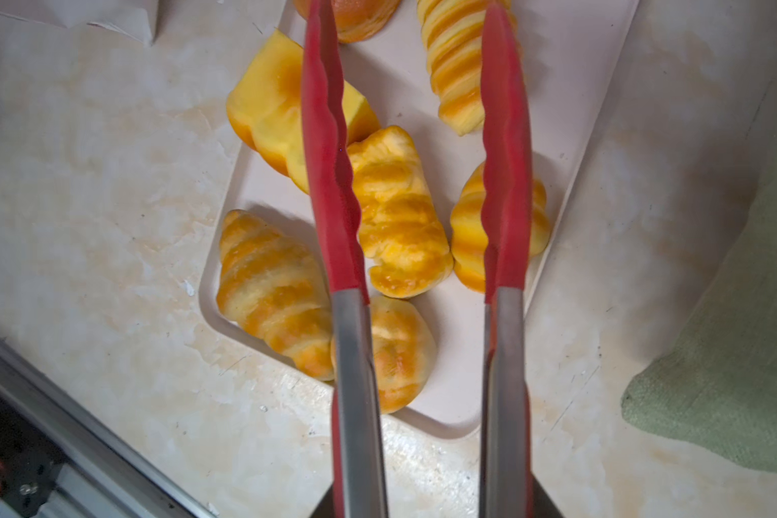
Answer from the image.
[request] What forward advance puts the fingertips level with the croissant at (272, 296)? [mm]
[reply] approx. 162 millimetres
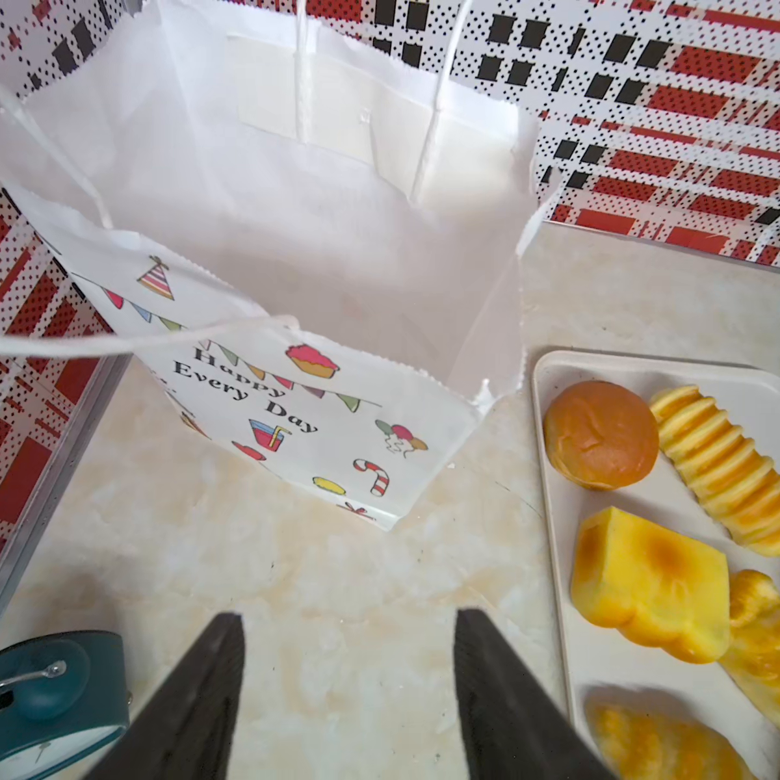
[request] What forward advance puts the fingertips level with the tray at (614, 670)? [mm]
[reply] approx. 143 millimetres
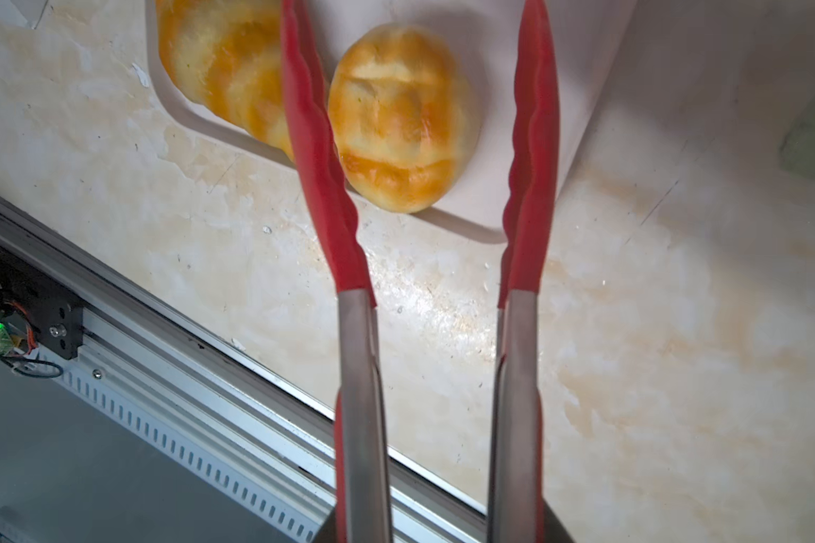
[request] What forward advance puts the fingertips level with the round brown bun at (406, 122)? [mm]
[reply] approx. 124 millimetres
